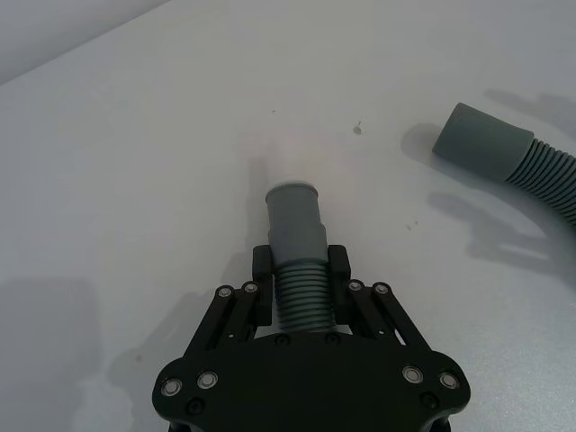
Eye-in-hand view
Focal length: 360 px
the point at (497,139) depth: 18 centimetres
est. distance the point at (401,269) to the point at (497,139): 8 centimetres
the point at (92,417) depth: 14 centimetres
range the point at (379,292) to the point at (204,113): 14 centimetres
